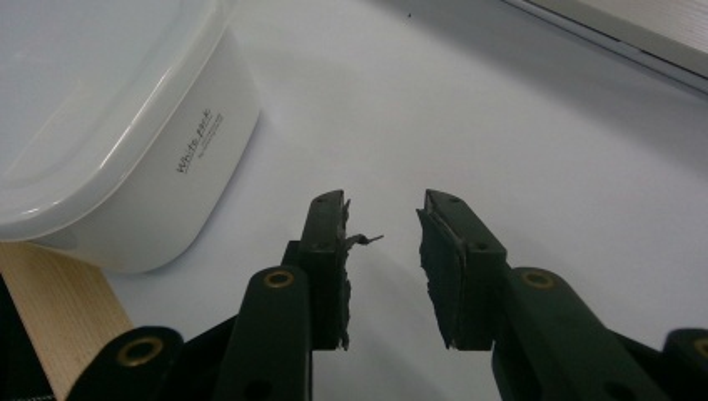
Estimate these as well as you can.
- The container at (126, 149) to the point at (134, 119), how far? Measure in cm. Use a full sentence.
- Going straight from the container at (126, 149) to the point at (134, 119) covers 0.9 centimeters.
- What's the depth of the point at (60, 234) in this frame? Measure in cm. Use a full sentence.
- From the viewpoint of this photo, the point at (60, 234) is 10.2 centimeters away.
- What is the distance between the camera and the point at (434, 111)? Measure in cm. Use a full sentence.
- Seen from the camera, the point at (434, 111) lies at a depth of 17.6 centimeters.
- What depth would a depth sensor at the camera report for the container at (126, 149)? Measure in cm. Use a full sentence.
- Relative to the camera, the container at (126, 149) sits at a depth of 9.8 centimeters.
